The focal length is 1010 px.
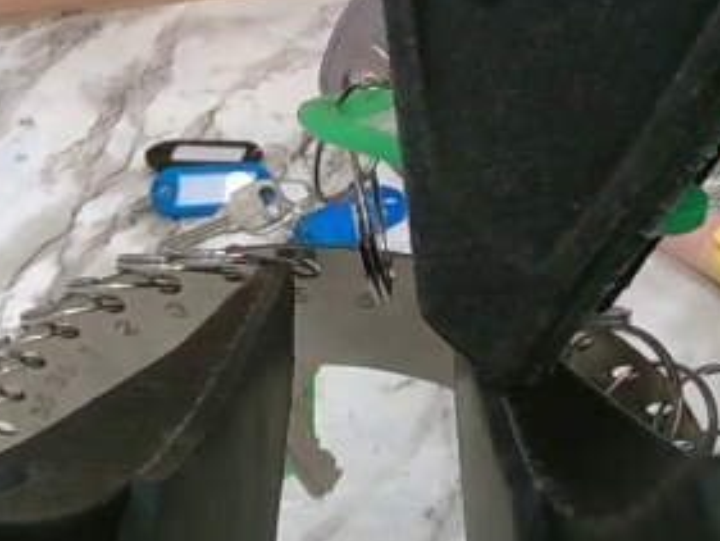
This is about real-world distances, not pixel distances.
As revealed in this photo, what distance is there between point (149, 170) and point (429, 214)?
0.334m

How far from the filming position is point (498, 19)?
91 mm

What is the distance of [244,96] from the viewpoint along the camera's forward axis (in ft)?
1.481

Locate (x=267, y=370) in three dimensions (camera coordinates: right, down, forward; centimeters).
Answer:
(-1.1, 1.2, 12.7)

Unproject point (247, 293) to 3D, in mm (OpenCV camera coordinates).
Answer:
(-15, 3, 135)

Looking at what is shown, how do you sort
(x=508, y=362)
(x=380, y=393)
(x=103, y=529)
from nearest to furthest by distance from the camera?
(x=103, y=529), (x=508, y=362), (x=380, y=393)

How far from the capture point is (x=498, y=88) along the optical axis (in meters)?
0.092

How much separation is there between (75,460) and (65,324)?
88 mm

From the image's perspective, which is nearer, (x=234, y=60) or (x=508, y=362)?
(x=508, y=362)

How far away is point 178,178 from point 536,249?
1.061 feet

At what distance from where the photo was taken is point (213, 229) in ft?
1.272

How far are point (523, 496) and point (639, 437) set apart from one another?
0.76 inches

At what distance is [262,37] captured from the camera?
486 mm

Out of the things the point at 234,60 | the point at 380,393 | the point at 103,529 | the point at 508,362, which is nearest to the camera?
the point at 103,529

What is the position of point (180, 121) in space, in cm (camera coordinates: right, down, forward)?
(-7.8, -6.6, 44.1)

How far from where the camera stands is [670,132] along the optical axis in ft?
0.274

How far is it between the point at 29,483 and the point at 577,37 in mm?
57

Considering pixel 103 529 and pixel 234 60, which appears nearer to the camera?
pixel 103 529

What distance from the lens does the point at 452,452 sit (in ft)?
1.029

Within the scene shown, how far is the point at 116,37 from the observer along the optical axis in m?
0.493

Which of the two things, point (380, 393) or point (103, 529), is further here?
point (380, 393)

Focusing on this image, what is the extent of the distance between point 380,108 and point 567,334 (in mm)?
40

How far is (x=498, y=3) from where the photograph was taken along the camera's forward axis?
9.0cm
